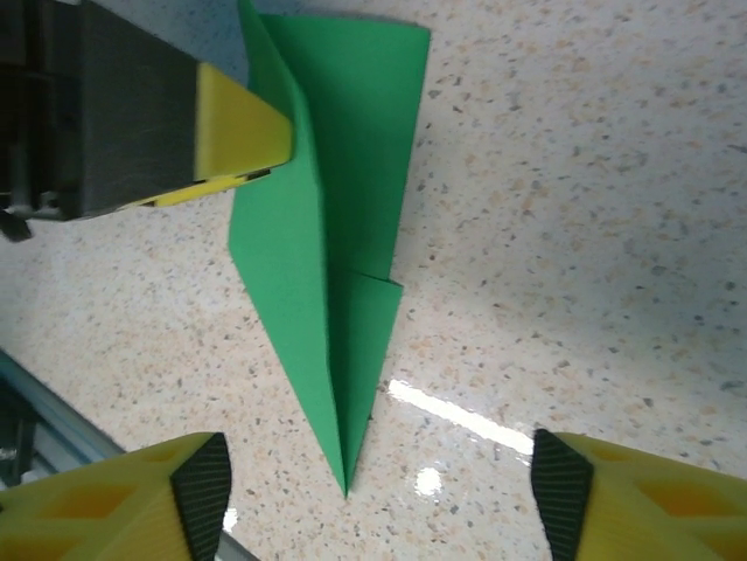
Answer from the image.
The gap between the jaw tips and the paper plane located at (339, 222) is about 11.7 cm.
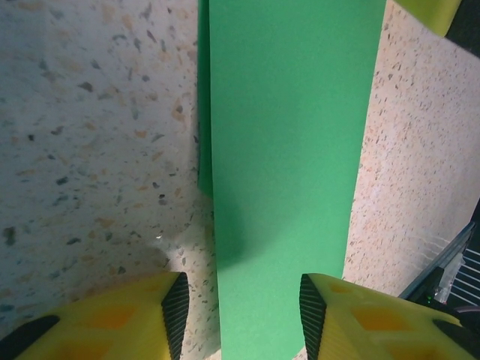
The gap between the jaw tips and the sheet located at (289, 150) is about 5.4 cm.
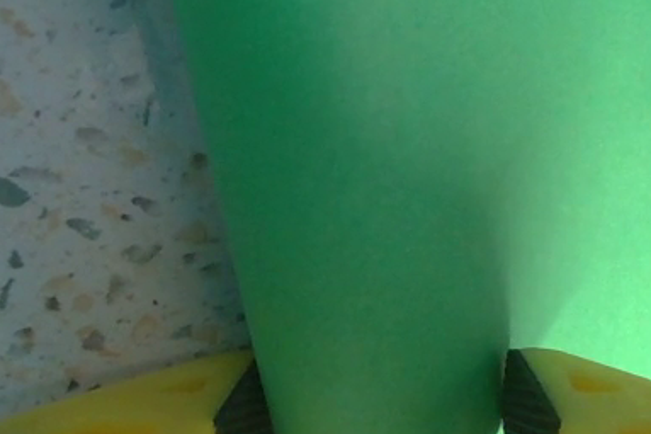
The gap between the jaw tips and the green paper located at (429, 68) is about 4.5 cm.
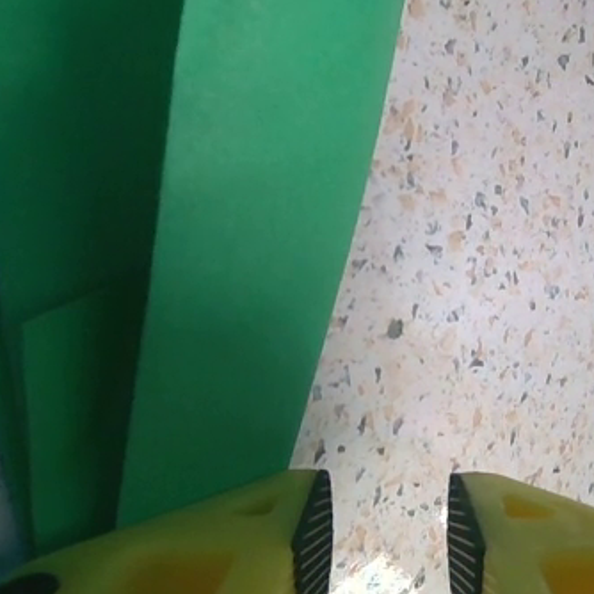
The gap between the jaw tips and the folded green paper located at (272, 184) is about 4.7 cm.
